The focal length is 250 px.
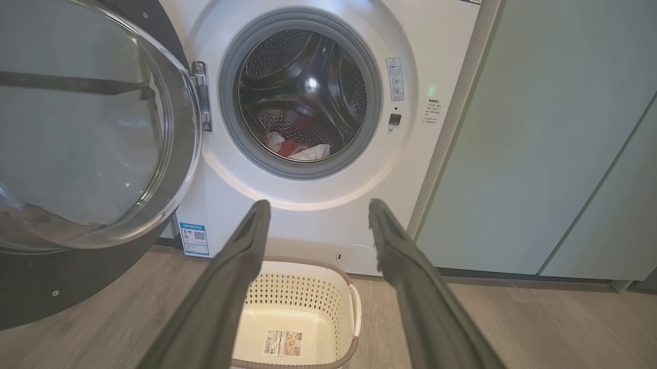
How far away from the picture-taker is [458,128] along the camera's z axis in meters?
0.53

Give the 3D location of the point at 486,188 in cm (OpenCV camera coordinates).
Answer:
(38.2, 3.1, 60.2)

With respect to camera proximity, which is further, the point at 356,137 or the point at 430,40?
the point at 356,137

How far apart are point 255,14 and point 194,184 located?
0.40 metres

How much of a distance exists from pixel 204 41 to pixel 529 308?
43.45 inches

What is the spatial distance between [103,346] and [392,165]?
2.468 ft

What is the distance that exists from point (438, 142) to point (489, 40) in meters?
0.21

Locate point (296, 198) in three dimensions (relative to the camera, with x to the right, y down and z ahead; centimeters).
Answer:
(-7.6, 5.6, 64.1)

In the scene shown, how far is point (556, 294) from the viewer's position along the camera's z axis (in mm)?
803

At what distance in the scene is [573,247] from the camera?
697 mm

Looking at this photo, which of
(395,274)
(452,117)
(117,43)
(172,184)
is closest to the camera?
(395,274)

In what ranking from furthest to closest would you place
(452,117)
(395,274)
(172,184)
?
(452,117) > (172,184) > (395,274)

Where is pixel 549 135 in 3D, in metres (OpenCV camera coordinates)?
(0.486, -0.089, 0.538)

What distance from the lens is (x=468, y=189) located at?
602 millimetres

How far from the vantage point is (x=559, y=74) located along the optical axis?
1.568 ft

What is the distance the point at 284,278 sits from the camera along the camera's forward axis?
619mm

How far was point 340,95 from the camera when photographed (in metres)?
0.54

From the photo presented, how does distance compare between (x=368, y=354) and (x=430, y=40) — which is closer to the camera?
(x=430, y=40)

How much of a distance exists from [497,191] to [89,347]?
99.4 centimetres

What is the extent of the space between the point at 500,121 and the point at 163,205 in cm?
64.1

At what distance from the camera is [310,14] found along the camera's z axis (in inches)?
17.60

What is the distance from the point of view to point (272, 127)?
56.9 centimetres
